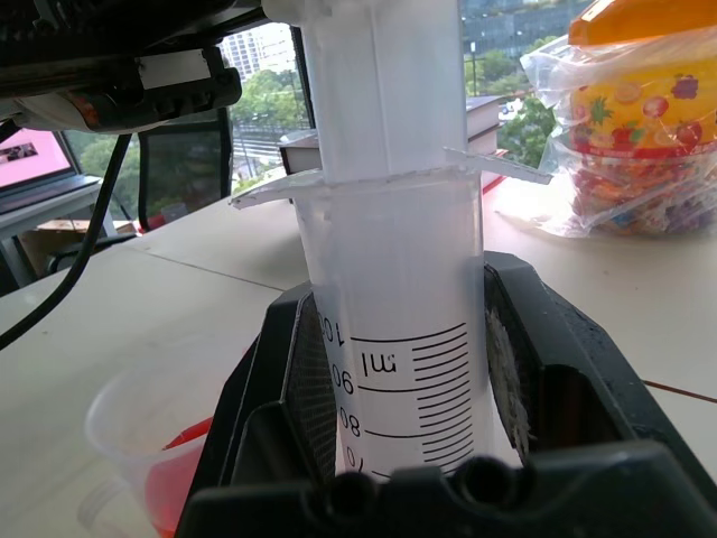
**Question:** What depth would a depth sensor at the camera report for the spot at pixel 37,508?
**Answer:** ~21.6 centimeters

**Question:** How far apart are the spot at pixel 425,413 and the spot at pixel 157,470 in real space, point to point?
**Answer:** ~13.6 centimeters

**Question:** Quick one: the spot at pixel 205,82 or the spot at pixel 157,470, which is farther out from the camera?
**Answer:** The spot at pixel 157,470

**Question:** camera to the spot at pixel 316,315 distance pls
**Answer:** ~9.1 centimeters

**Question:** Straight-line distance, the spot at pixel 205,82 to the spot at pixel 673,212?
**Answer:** ~41.0 centimeters

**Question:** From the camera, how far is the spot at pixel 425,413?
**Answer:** ~8.3 centimeters

